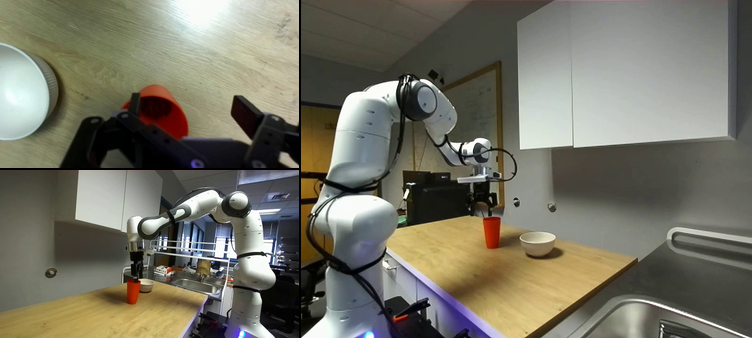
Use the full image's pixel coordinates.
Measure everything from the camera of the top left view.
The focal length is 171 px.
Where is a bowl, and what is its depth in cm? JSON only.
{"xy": [23, 93], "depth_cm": 31.1}
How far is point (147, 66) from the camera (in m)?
0.292
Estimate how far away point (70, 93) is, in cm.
31.1
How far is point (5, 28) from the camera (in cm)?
29.5
